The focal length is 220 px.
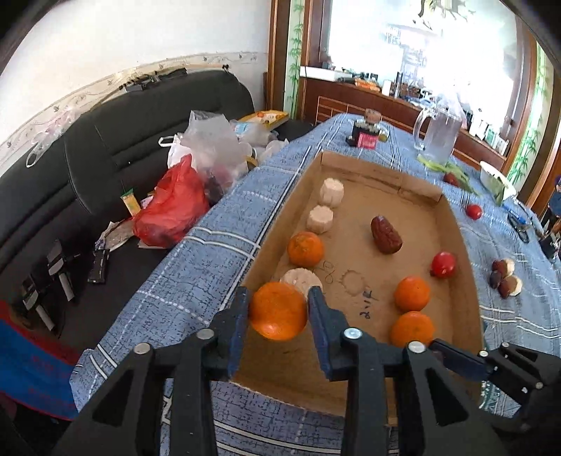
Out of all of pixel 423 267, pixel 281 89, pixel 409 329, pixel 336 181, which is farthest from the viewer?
pixel 281 89

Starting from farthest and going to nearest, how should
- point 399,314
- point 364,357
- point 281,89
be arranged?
point 281,89
point 399,314
point 364,357

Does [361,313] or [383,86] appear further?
[383,86]

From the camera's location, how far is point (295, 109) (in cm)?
126.0

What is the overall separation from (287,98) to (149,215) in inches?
48.41

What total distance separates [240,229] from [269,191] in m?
0.072

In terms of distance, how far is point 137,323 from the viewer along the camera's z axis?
0.429ft

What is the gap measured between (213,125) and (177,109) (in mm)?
354

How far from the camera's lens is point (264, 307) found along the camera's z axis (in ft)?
0.346

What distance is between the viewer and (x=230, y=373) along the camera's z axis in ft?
0.218

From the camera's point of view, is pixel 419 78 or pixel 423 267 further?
pixel 419 78

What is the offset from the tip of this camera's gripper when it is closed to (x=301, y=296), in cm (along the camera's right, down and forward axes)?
(1.2, -0.2, -1.7)

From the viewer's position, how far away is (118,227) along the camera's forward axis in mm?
622

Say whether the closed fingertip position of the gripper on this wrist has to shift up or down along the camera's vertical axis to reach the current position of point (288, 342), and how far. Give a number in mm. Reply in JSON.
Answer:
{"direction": "down", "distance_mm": 43}

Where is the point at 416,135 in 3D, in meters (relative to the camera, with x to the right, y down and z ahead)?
(0.308, -0.226, 0.375)

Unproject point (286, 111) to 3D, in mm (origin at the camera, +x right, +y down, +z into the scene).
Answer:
(50, -870, 1323)

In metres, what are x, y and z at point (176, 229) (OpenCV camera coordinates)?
(-0.275, -0.016, 0.534)

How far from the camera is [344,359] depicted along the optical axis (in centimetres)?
6.8

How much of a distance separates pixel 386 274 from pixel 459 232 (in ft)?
0.393

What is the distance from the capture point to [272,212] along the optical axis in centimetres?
23.0

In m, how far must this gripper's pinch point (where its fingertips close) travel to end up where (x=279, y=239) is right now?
0.067

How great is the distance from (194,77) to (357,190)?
1.026 metres

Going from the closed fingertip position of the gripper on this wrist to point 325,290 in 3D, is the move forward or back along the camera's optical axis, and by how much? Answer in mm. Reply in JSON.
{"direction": "forward", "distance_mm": 45}

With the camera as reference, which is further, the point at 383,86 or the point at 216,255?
the point at 383,86

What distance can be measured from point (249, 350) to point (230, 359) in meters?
0.077

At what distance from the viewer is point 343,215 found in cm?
24.4

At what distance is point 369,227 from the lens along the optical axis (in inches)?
9.12
